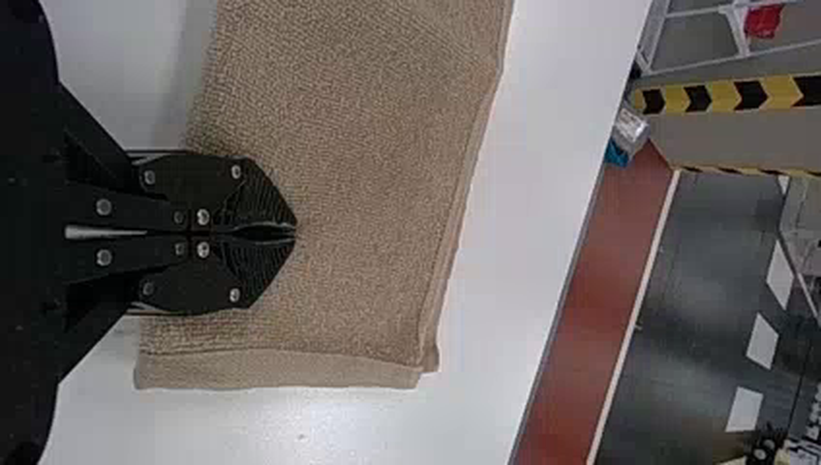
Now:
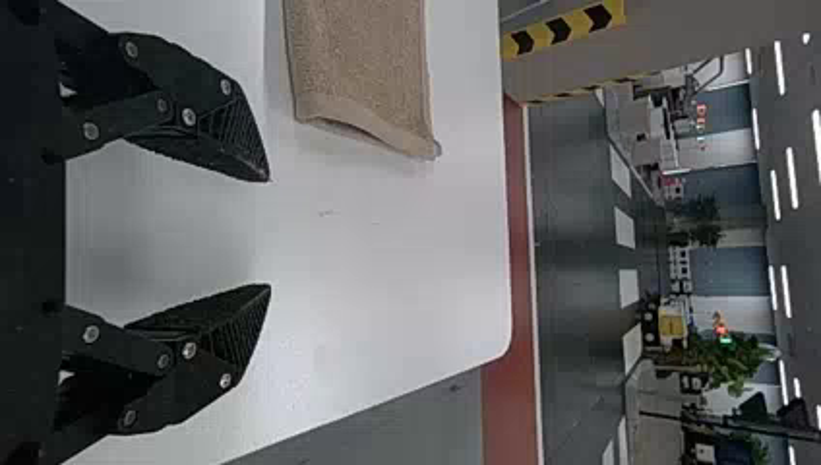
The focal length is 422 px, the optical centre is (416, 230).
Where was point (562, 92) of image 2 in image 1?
[731, 167]
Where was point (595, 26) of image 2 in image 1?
[802, 100]
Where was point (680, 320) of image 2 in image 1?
out of view
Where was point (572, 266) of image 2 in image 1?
[676, 364]
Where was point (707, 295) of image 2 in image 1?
out of view
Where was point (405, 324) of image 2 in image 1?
out of view
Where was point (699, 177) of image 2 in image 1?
out of view
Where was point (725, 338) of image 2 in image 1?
out of view
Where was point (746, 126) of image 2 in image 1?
out of view
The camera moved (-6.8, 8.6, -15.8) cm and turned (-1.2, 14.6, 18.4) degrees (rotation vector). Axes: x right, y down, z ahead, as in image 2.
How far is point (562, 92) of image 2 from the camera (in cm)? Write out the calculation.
In image 1: (731, 167)
Lens distortion: small
Corrected for the turn = (731, 167) rotated by (1.2, -14.6, -18.4) degrees = (559, 98)
Disparity in y = 98 − 92 = 6 px, too small to triangulate
Estimated depth ≈ 276.6 cm
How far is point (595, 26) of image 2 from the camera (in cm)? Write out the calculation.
In image 1: (802, 100)
Lens distortion: small
Corrected for the turn = (802, 100) rotated by (1.2, -14.6, -18.4) degrees = (593, 28)
Disparity in x = 593 − 595 = -2 px, too small to triangulate
Estimated depth ≈ 203.1 cm
